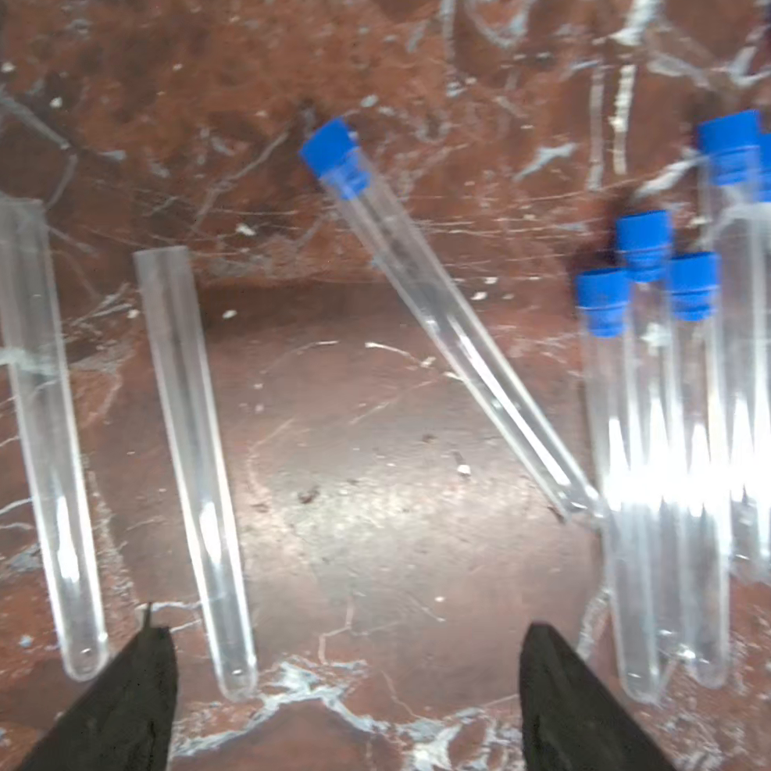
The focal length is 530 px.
TCP lateral offset to the test tube at <16, 230> ... left by 10.0 centimetres
TCP lateral offset to the blue cap at <599, 285> ... right by 8.2 centimetres
TCP lateral offset to the blue stopper at <646, 239> ... right by 9.7 centimetres
Up/down to aim the gripper at the blue cap at <599, 285> (camera frame) ... up
the blue cap at <599, 285> approach depth from the gripper tips ... 9.9 centimetres
the blue stopper at <646, 239> height off gripper centerline, wrist view ... up by 4.3 centimetres
